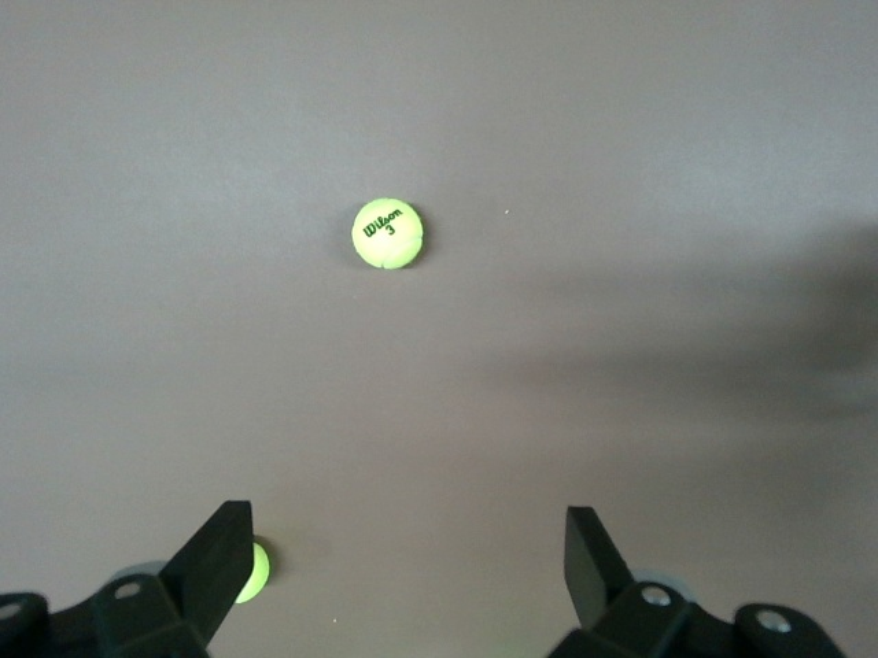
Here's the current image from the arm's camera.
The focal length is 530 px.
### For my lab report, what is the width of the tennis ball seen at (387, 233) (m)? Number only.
0.069

